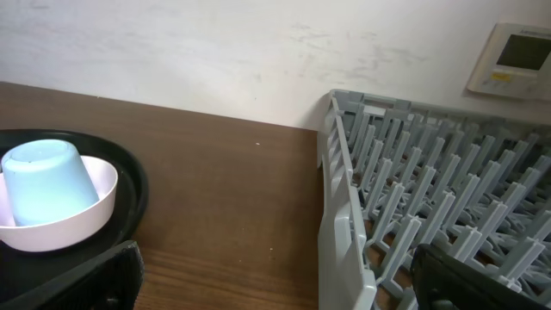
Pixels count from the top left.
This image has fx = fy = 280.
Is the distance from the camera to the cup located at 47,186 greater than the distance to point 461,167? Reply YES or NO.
NO

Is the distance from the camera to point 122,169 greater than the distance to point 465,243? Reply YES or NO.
YES

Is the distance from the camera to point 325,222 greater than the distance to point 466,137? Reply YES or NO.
NO

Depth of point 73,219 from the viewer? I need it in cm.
I'd say 26.8 cm.

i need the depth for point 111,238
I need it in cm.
Close to 29.9 cm.

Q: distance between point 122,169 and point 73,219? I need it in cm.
About 13.3 cm, straight-line.

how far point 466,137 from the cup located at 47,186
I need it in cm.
It's about 64.1 cm.

